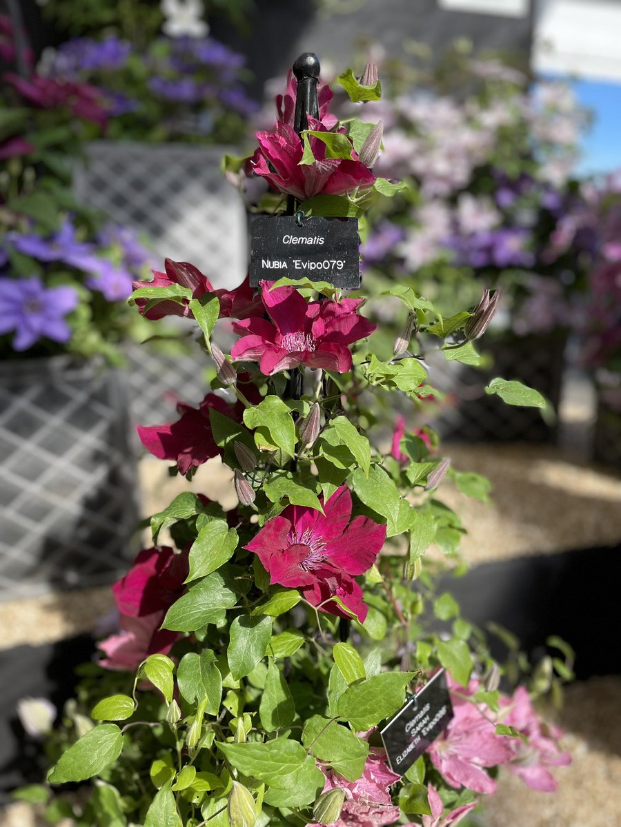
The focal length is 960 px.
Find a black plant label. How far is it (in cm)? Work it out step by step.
Pixel: (305, 249)
Edges: (250, 245), (359, 253)
Span in the image = sqrt((359 - 250)**2 + (253 - 245)**2) = 109 px
Physical span ~ 9.6 cm
Depth = focal length * physical span / span in the image = 960 * 9.6 / 109 = 84.6 cm
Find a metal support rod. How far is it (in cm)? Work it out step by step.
Pixel: (301, 114)
Edges: (291, 397), (306, 52)
Span in the image = sqrt((306 - 291)**2 + (397 - 52)**2) = 345 px
Physical span ~ 30.1 cm
Depth = focal length * physical span / span in the image = 960 * 30.1 / 345 = 83.8 cm
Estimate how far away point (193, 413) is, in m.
0.90
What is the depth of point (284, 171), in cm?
81.9
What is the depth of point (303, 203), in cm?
84.6
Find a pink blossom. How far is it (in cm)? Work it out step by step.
Pixel: (321, 551)
Edges: (258, 532), (369, 566)
Span in the image = sqrt((369 - 258)**2 + (566 - 532)**2) = 116 px
Physical span ~ 10.0 cm
Depth = focal length * physical span / span in the image = 960 * 10.0 / 116 = 82.8 cm
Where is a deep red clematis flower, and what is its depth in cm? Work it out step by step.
Pixel: (301, 331)
Edges: (236, 342), (375, 327)
Span in the image = sqrt((375 - 236)**2 + (342 - 327)**2) = 140 px
Physical span ~ 11.9 cm
Depth = focal length * physical span / span in the image = 960 * 11.9 / 140 = 81.6 cm
